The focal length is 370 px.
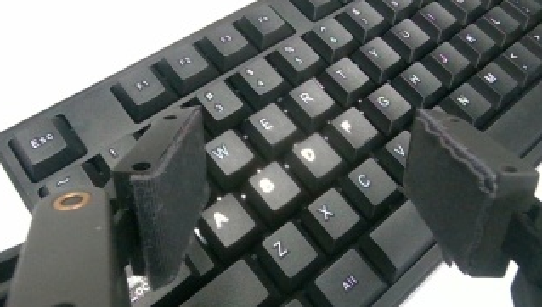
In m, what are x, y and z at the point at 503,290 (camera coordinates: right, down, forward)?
(0.086, 0.051, 0.130)

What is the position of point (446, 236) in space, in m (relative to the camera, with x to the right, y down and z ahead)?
(0.038, 0.018, 0.077)

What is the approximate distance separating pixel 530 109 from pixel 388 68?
0.060 m

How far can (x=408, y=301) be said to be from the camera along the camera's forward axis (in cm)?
12.6

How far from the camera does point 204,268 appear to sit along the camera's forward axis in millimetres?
111

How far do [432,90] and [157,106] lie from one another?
0.105 metres

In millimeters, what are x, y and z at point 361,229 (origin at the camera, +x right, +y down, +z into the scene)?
(30, 26, 121)

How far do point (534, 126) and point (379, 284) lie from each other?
0.305ft

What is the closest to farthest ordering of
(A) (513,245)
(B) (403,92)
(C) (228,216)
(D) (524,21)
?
(A) (513,245) < (C) (228,216) < (B) (403,92) < (D) (524,21)

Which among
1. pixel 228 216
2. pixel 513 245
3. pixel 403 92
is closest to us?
pixel 513 245

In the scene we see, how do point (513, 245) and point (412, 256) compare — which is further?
point (412, 256)

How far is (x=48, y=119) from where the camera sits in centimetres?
12.8

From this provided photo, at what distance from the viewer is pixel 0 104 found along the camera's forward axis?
0.153 meters

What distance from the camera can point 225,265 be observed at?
0.115 meters

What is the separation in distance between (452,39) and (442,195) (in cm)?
10.8

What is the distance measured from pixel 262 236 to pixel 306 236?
1.4 centimetres

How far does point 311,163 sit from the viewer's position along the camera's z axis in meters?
0.126

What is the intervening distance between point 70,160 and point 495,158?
0.124m

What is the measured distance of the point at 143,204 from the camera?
7.0cm

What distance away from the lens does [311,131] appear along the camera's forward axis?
0.446 feet

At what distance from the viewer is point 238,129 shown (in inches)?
5.31

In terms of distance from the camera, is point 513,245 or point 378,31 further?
point 378,31
